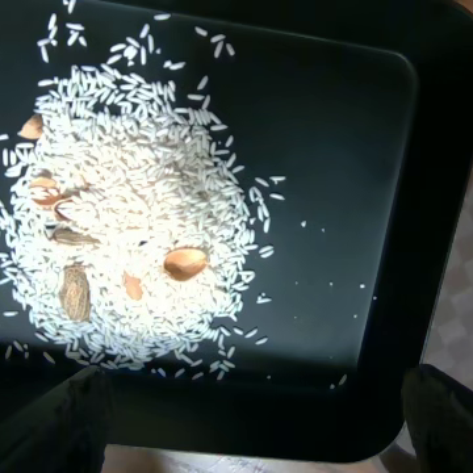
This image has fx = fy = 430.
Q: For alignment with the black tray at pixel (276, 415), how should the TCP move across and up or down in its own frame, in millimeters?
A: Move 11 mm right and 95 mm down.
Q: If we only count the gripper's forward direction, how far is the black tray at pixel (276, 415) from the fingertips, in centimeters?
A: Around 7.5 cm forward.
